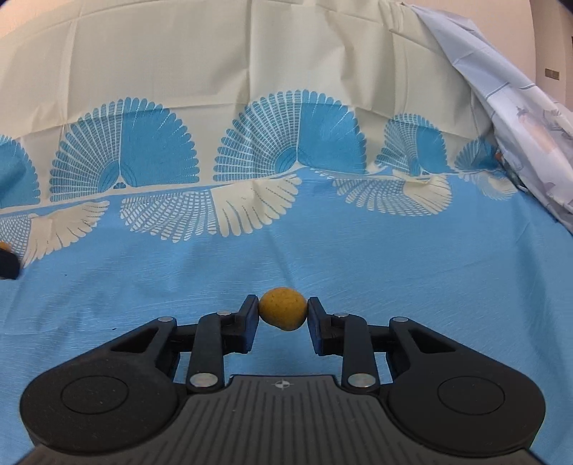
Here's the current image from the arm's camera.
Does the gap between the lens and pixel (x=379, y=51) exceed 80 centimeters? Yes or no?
No
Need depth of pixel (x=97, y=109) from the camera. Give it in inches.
About 12.2 inches from the camera.
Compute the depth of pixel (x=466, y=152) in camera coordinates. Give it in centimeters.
Depth: 55.8 centimeters.
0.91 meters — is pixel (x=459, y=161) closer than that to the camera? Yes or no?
Yes
